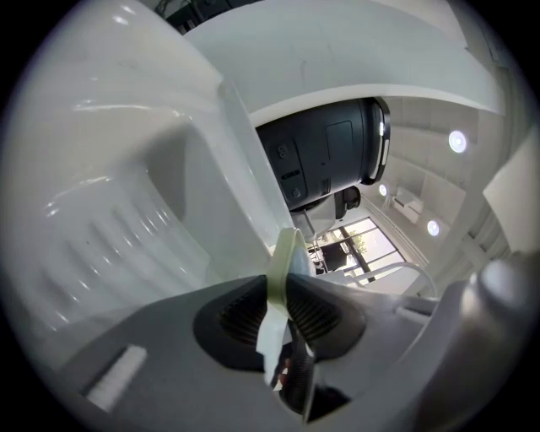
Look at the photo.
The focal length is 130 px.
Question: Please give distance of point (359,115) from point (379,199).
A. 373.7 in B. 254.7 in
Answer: B

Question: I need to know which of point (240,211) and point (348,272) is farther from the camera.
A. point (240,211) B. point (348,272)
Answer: B

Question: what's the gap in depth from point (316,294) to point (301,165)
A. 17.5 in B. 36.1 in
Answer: A

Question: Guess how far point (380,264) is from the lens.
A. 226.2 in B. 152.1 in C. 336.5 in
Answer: B

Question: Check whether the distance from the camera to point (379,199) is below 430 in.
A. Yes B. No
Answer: A

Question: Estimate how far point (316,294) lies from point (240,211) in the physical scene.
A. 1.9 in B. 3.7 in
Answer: B

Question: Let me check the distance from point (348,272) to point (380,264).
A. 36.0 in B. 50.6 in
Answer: B

